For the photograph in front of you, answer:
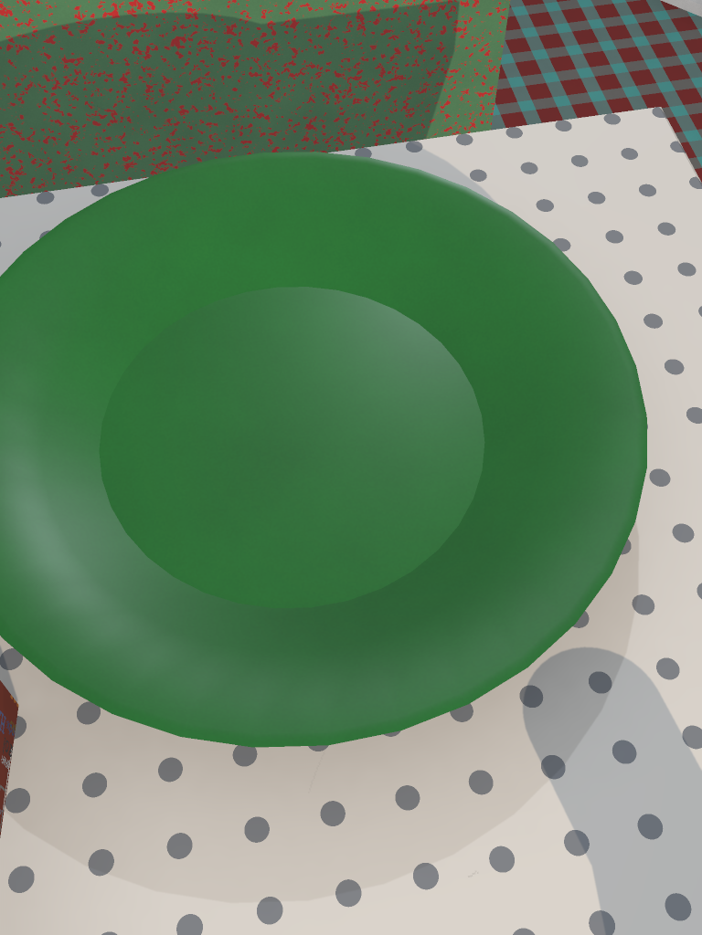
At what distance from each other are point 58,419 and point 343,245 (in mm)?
98

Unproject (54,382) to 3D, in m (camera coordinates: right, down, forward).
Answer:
(-0.081, -0.023, 0.291)

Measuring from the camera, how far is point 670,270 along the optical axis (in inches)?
12.92

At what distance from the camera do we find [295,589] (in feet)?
0.87

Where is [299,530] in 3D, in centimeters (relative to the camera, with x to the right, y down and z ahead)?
(-1.3, 1.6, 27.5)

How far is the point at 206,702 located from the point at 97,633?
3.2cm

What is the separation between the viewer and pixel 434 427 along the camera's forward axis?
292 mm

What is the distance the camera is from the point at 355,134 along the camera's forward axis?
1.921 ft

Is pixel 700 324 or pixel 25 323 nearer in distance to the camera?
pixel 25 323

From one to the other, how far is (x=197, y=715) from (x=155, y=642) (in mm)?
24

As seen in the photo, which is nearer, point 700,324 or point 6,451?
point 6,451

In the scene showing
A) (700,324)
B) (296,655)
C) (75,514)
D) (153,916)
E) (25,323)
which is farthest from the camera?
(700,324)

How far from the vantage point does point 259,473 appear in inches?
11.18

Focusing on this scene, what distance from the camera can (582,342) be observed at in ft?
0.96

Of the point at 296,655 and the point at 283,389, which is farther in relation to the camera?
the point at 283,389

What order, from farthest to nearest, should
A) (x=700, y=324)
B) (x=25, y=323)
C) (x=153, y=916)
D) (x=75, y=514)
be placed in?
(x=700, y=324) > (x=25, y=323) > (x=75, y=514) > (x=153, y=916)

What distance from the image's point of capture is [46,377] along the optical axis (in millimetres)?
291

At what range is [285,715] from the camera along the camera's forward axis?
0.770 ft

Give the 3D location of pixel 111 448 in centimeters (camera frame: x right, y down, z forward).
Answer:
(-6.4, -0.5, 28.8)

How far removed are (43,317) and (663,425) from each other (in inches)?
6.88

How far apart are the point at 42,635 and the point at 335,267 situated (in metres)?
0.14

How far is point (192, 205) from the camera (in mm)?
319

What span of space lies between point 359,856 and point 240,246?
0.18 meters
